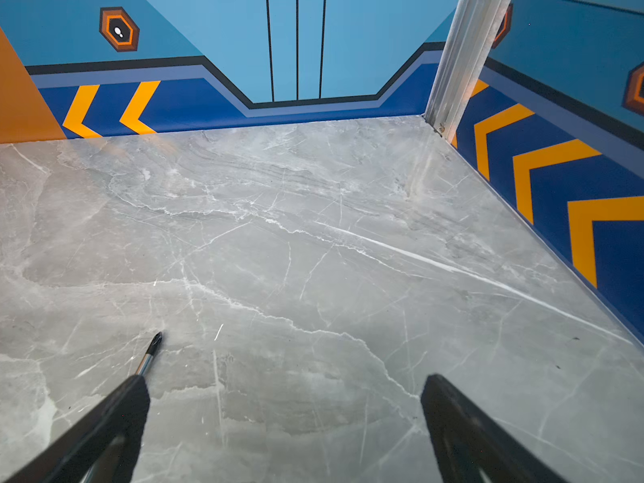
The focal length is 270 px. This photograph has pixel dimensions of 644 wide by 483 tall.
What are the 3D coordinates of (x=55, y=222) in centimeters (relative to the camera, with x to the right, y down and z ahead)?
(-26.5, -1.8, 23.9)

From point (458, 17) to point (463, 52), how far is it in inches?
1.61

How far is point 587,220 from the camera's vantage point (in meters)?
0.293

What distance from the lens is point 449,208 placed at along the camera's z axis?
0.286 m

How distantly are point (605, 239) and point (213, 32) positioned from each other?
18.65 inches

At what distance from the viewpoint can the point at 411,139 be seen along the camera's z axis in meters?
0.374

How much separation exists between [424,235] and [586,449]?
0.152 metres

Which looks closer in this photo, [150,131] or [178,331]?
[178,331]

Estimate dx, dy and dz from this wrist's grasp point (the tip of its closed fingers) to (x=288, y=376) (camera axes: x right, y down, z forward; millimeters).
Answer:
(-10, 32, 77)

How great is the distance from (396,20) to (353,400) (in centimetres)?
42.8

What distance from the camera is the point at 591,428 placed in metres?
0.171

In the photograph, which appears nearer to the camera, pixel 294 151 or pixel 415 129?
pixel 294 151

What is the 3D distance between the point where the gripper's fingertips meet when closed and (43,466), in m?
0.064

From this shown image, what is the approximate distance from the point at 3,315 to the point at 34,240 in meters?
0.076

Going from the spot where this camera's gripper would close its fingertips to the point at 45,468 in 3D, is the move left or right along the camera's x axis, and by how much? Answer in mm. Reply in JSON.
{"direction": "left", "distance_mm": 46}

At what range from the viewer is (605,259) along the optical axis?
0.283 meters

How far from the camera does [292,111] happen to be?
420 millimetres

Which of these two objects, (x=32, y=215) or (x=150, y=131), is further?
(x=150, y=131)

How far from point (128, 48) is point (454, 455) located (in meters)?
0.474

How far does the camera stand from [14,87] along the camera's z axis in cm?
31.5

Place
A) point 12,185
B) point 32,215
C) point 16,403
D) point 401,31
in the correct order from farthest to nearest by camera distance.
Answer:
1. point 401,31
2. point 12,185
3. point 32,215
4. point 16,403

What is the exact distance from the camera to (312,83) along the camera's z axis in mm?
400

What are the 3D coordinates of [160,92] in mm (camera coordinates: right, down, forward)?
(-233, -201, 361)

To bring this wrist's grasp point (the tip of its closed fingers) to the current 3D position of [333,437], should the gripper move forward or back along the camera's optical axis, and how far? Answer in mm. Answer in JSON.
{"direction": "forward", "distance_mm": 60}

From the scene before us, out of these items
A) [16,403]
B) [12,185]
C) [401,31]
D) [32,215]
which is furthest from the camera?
[401,31]

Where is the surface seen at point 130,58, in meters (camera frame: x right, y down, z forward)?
(-0.255, -0.228, 0.326)

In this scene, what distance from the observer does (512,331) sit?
205 mm
